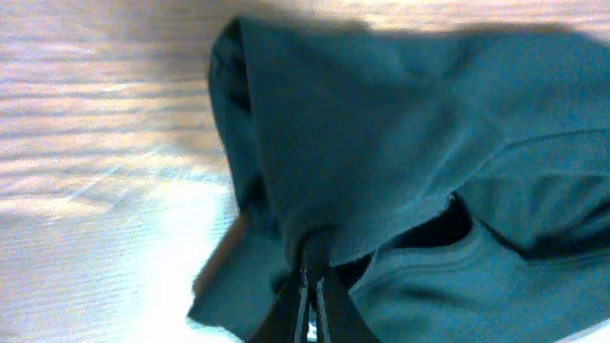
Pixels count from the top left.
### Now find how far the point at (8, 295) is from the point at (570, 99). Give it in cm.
approx. 39 cm

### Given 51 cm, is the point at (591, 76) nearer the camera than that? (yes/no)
yes

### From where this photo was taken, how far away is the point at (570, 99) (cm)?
approx. 23 cm

